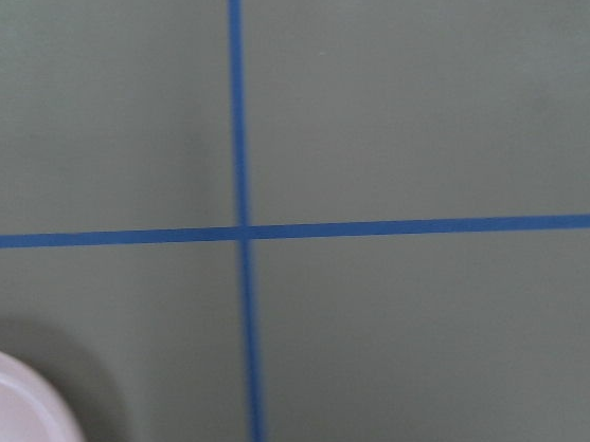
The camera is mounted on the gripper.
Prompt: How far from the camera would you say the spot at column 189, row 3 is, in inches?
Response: 15

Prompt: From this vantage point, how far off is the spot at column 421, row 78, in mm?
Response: 369

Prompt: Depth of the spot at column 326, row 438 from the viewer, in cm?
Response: 35

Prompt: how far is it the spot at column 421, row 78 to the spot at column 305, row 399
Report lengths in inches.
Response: 10

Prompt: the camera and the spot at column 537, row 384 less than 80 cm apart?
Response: yes

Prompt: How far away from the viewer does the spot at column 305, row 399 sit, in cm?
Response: 35

